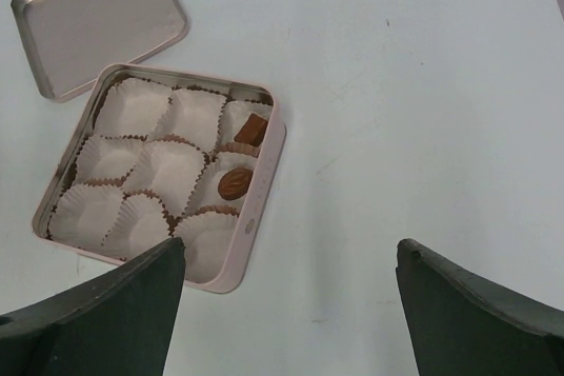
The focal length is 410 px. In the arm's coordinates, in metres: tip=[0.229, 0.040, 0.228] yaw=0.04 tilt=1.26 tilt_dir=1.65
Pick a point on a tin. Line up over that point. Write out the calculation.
Tin: at (262, 197)
Spot straight below the gripper: (328, 308)
Gap right in the picture ≈ -0.054 m
Gap up in the picture ≈ 0.096 m
Picture right, in the arm's axes = (cos(yaw), sin(yaw)) = (cos(0.04), sin(0.04)) = (0.999, 0.040)
Picture up, in the arm's axes = (-sin(yaw), cos(yaw)) = (-0.040, 0.999)
Move = gap right × picture right + gap up × picture up = -0.054 × (0.999, 0.040) + 0.096 × (-0.040, 0.999) = (-0.058, 0.094) m
Goal = tip + move = (0.229, 0.040) + (-0.058, 0.094) = (0.171, 0.134) m
Distance to move = √((-0.058)² + 0.094²) = 0.110 m
Lined up to begin with (within 0.02 m)? 0.110 ≥ 0.02, so no
